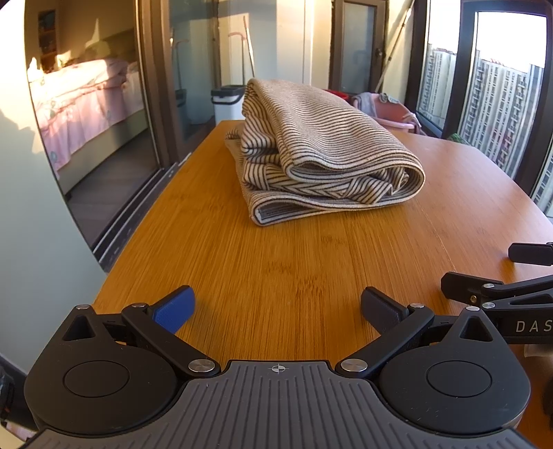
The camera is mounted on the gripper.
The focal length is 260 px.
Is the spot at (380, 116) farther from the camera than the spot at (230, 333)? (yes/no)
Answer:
Yes
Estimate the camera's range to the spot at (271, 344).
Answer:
Roughly 0.129 metres
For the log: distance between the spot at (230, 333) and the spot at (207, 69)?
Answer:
Roughly 1.987 metres
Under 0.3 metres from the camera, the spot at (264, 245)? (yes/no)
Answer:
Yes
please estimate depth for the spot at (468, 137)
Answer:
Roughly 1.090 metres
